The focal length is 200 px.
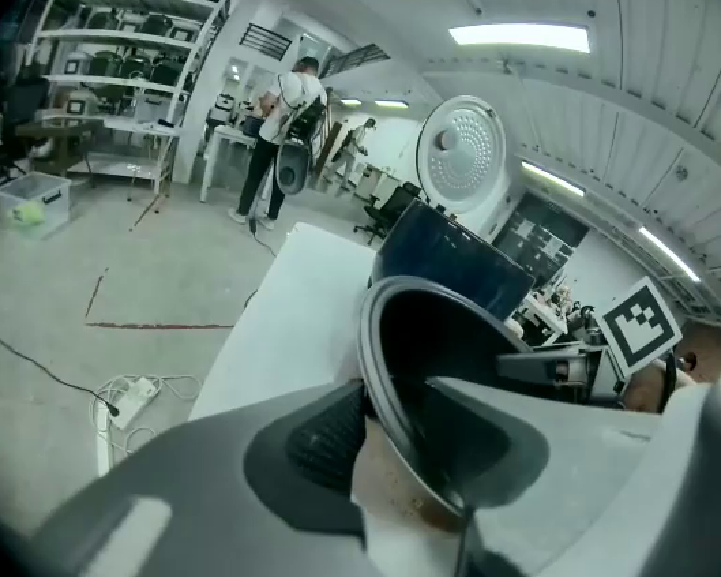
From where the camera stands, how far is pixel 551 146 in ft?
6.42

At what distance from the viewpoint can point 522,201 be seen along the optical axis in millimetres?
3920

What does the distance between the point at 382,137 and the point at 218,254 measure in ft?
15.43

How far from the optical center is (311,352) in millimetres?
257

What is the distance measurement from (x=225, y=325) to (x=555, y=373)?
1268mm

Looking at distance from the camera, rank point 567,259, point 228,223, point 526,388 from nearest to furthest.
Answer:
point 526,388
point 228,223
point 567,259

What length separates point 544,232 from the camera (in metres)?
3.61

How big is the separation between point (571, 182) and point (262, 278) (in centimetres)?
398.7

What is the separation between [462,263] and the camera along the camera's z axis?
0.26m

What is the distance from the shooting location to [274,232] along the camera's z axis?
203.5 cm

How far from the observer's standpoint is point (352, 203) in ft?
13.27

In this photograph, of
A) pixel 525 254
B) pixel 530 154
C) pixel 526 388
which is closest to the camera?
pixel 526 388

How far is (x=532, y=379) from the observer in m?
0.16

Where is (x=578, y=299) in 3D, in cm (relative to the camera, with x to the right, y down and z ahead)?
(467.4, 31.3, 302.0)

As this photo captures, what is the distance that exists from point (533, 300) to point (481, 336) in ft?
6.99

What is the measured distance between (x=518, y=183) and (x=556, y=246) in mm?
1731

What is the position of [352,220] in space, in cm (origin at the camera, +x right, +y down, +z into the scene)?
(-15.6, -116.5, 343.6)

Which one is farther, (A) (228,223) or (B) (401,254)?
(A) (228,223)

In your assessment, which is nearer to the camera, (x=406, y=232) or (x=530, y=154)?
(x=406, y=232)

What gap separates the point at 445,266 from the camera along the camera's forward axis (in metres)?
0.27

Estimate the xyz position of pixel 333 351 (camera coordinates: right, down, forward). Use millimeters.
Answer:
(-38, 84, 275)

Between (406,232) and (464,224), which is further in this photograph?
(464,224)

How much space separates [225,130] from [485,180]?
2412mm
